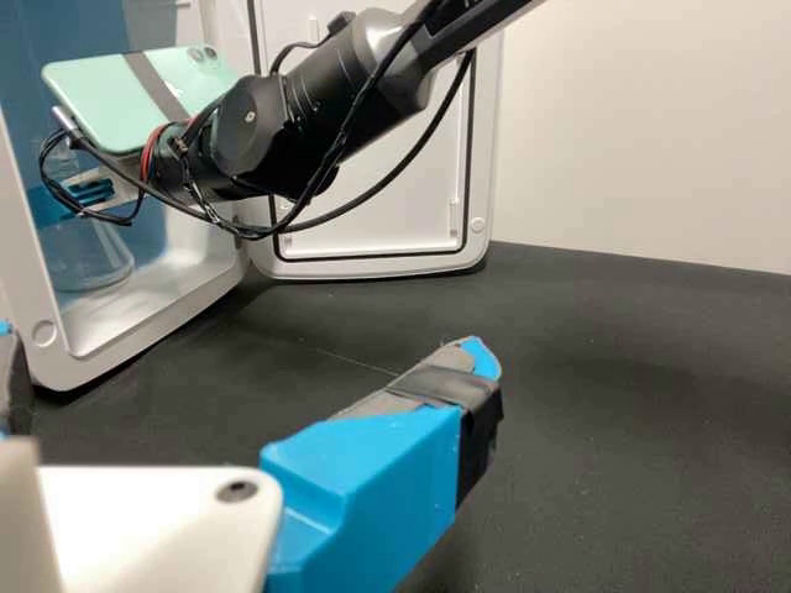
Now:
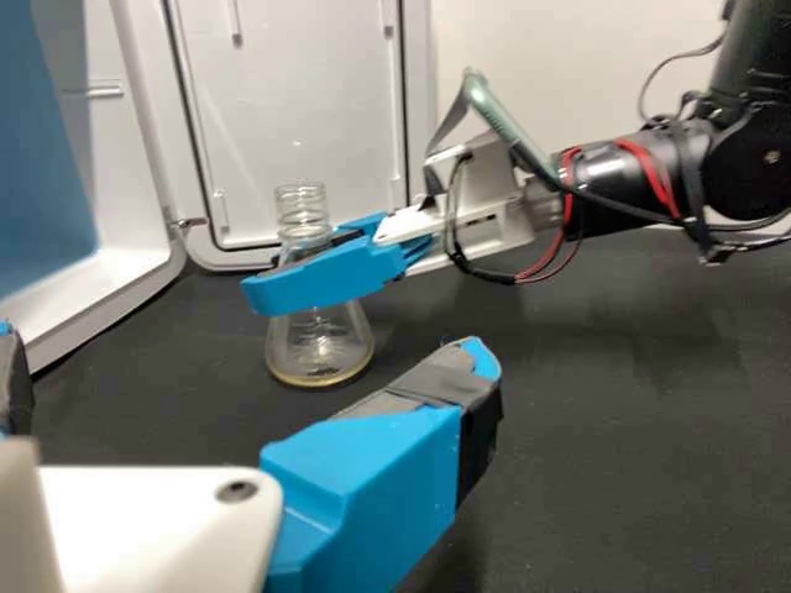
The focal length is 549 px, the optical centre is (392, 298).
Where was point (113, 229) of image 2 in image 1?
[181, 234]
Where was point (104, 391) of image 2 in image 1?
[173, 395]
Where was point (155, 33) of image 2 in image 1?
[239, 51]
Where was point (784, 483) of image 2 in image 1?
out of view
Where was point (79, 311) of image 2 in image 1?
[150, 315]
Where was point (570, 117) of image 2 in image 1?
[636, 150]
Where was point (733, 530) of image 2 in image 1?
out of view
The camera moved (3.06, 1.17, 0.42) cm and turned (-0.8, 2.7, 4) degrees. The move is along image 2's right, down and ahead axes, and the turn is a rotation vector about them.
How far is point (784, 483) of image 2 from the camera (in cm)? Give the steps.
In image 1: out of view, so can't triangulate
Estimated depth ≈ 29.3 cm
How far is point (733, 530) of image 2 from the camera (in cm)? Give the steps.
In image 1: out of view, so can't triangulate
Estimated depth ≈ 26.8 cm
